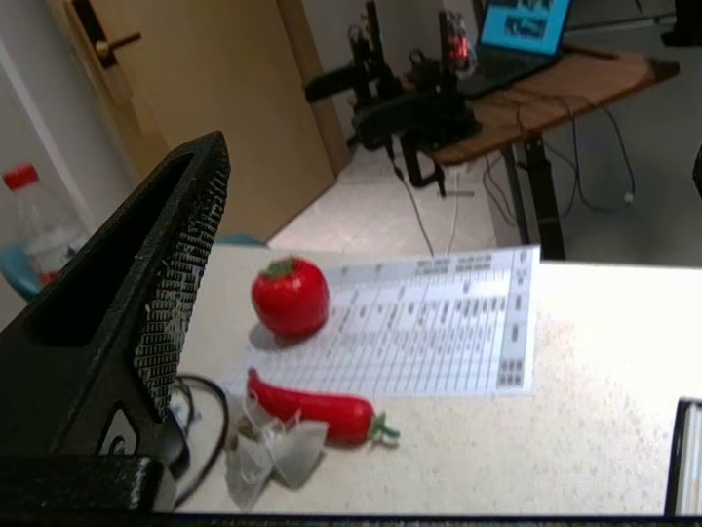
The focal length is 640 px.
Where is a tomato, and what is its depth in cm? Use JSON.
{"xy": [289, 298], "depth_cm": 60.8}
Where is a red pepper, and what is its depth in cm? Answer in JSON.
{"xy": [314, 408], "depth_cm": 49.4}
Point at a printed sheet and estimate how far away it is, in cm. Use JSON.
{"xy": [420, 335], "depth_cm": 58.5}
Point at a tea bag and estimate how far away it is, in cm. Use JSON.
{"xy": [274, 452], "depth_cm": 47.1}
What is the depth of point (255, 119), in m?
2.555
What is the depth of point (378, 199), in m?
2.756
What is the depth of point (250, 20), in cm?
250.6
